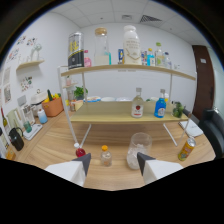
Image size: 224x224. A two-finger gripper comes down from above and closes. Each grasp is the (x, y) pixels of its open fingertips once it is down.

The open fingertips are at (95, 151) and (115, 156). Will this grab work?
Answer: Yes

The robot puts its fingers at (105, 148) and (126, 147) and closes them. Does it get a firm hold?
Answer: No

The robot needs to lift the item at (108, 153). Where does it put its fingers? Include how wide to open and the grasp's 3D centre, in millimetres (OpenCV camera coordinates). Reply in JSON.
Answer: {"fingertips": [[95, 154], [115, 153]], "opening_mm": 69, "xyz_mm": [-21, 135, 261]}

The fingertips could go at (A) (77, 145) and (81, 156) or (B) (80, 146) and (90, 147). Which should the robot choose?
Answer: A

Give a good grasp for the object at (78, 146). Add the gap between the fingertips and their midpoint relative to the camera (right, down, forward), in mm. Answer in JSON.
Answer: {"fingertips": [[74, 152], [83, 148]], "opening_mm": 39, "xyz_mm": [-118, 136, 274]}

